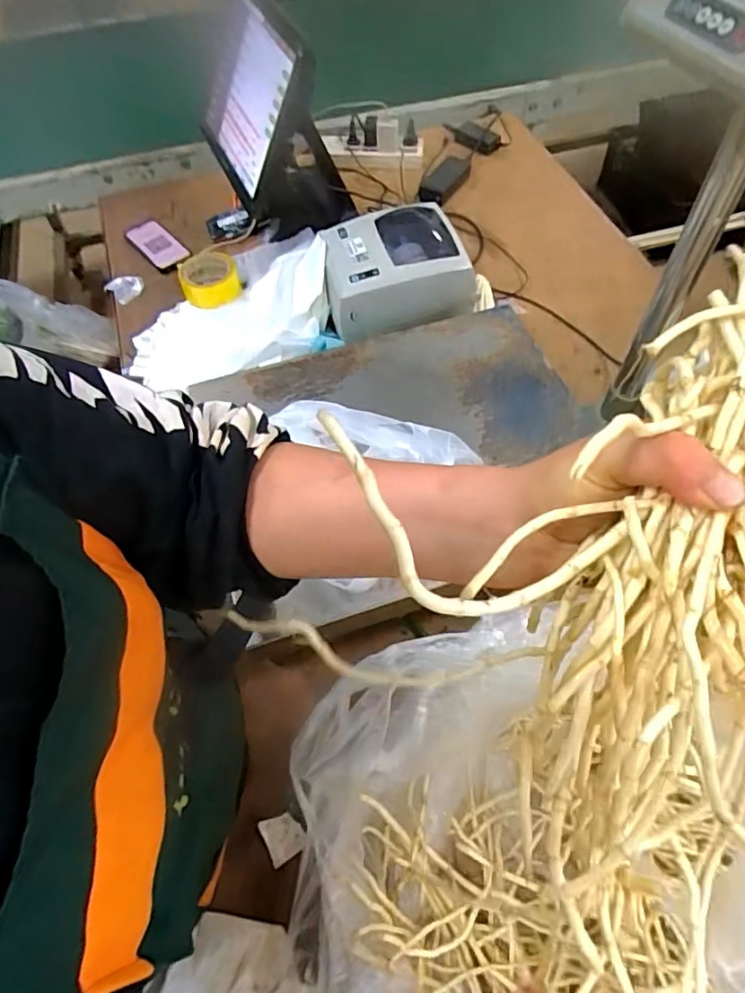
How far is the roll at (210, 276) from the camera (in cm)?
110.2
